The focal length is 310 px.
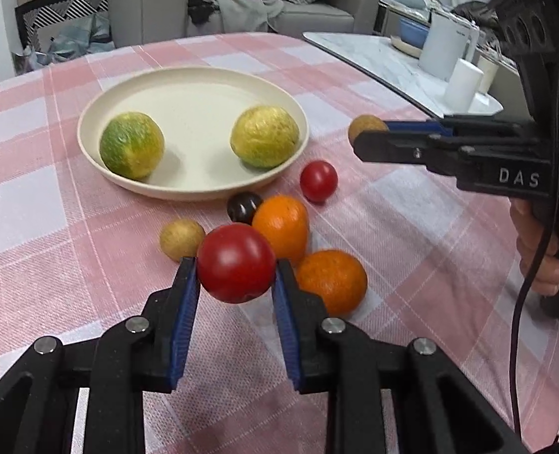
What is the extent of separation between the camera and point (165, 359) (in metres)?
0.072

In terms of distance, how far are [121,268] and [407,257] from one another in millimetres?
191

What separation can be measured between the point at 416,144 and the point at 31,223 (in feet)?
0.818

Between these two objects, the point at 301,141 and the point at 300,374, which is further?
the point at 301,141

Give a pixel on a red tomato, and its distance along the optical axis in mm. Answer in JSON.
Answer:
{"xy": [236, 262], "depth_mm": 107}

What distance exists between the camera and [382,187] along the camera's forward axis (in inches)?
10.14

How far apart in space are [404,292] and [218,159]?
0.171m

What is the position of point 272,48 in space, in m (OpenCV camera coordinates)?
(-0.004, -0.292, 0.445)

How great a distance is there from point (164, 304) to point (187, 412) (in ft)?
0.240

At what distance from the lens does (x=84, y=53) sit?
108.5 centimetres

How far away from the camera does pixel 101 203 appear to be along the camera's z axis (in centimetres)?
18.8

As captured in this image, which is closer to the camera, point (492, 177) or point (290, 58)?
point (492, 177)

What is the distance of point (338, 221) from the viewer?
0.221m

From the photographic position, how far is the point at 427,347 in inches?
2.95

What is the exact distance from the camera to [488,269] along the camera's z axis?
21.8 centimetres

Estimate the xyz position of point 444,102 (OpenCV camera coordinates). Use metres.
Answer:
(0.454, -0.310, 0.688)

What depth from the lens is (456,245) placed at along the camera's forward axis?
22.9cm

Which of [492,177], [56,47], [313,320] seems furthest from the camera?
[56,47]
